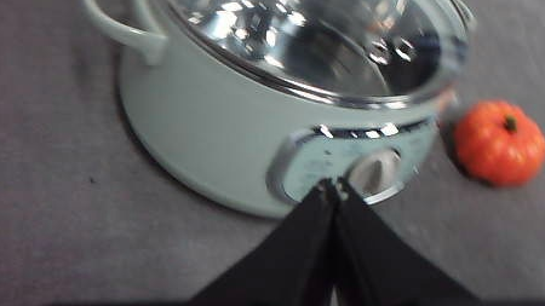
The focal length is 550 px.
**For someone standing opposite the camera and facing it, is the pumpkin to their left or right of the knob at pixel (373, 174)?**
left

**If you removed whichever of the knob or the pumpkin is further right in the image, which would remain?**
the knob

